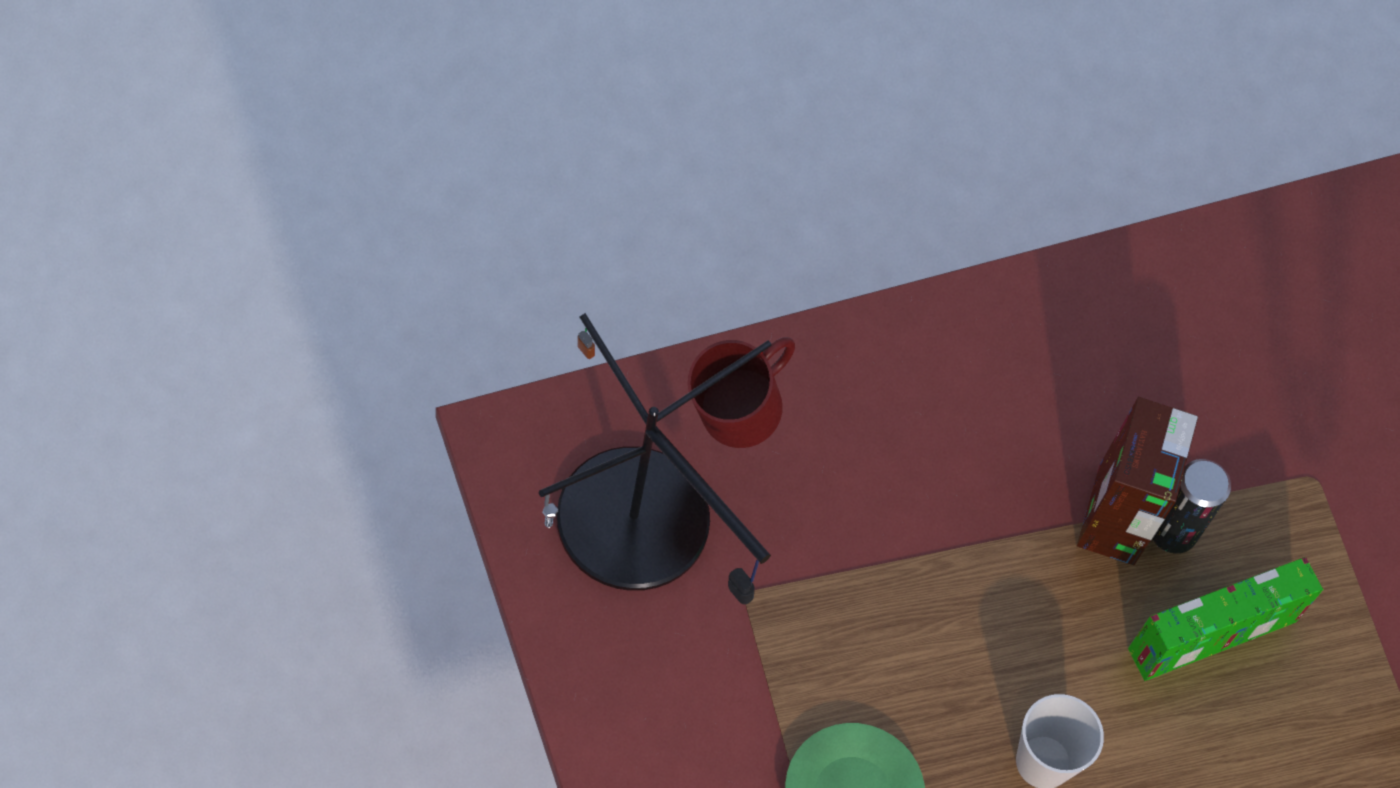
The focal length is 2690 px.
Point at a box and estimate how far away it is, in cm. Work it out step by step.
Location: (1224, 618)
Endpoints: (1131, 654), (1318, 581)
Span in pixels = sqrt((1318 - 1131)^2 + (654 - 581)^2) = 201 px
Physical span ≈ 20.3 cm
Distance = focal length * physical span / span in pixels = 2690 * 20.3 / 201 = 271.7 cm
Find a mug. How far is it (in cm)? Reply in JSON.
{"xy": [740, 392], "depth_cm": 272.4}
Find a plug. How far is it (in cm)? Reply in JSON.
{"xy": [586, 344], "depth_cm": 258.3}
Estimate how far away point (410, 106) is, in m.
4.02
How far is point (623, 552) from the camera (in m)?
2.76
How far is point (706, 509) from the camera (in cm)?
278.6
